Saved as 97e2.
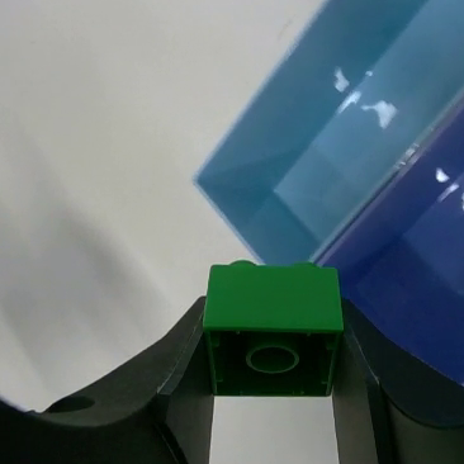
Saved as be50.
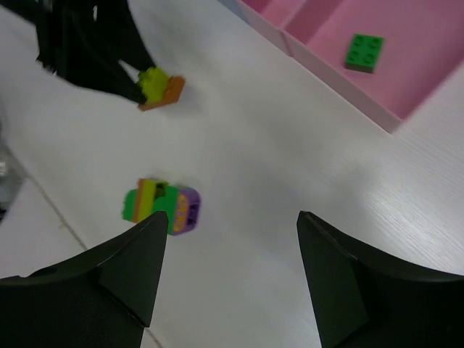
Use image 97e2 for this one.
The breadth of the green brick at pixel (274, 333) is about 3.1 centimeters.
